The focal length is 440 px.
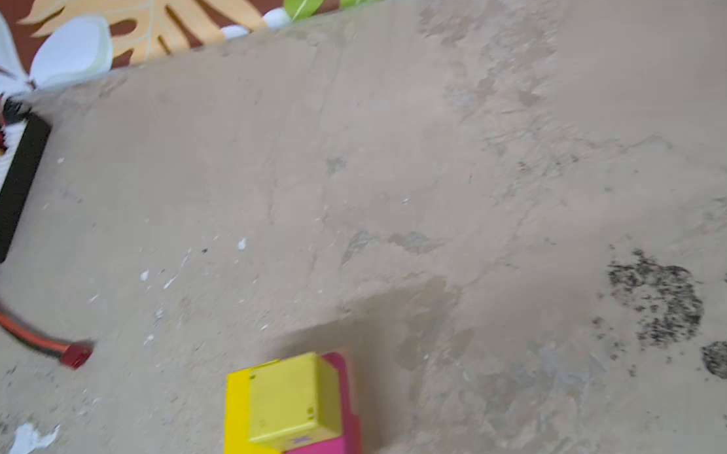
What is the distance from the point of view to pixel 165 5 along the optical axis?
49.0 centimetres

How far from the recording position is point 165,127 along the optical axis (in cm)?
43.1

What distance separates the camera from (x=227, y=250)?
339mm

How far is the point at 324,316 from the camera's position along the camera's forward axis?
0.287 m

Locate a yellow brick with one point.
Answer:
[243,441]

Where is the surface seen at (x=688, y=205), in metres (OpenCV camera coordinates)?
(0.203, -0.013, 0.246)

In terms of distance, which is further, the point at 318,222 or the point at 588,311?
the point at 318,222

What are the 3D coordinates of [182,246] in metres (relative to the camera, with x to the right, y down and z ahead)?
(-0.126, 0.015, 0.353)

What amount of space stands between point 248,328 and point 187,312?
48mm

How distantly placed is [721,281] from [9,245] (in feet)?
1.660

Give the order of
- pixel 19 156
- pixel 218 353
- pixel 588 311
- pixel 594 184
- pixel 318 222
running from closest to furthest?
pixel 588 311 < pixel 594 184 < pixel 218 353 < pixel 318 222 < pixel 19 156

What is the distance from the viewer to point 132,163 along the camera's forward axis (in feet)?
1.368

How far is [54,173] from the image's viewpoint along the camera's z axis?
1.442ft

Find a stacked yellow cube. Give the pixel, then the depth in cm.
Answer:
(290,403), 18.6 cm

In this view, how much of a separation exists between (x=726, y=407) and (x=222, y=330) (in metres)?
0.295

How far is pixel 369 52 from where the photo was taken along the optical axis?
1.337 feet

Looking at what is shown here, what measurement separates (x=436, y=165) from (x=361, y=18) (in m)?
0.188

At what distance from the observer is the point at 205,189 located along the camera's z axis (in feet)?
1.235

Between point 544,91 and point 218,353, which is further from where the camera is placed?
point 544,91
